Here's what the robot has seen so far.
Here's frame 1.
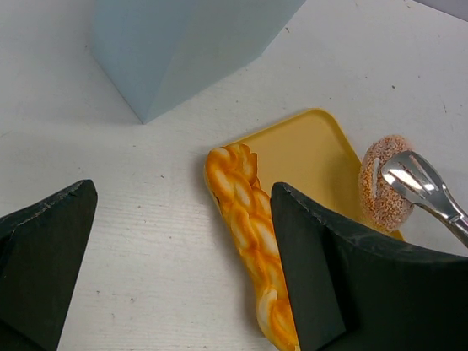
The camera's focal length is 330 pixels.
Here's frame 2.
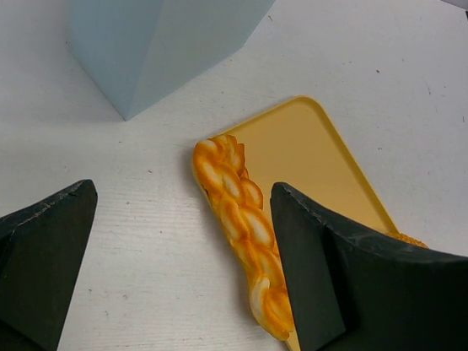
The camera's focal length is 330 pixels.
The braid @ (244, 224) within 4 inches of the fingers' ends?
No.
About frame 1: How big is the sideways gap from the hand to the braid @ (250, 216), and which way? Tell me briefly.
Estimate: 2.6 inches right.
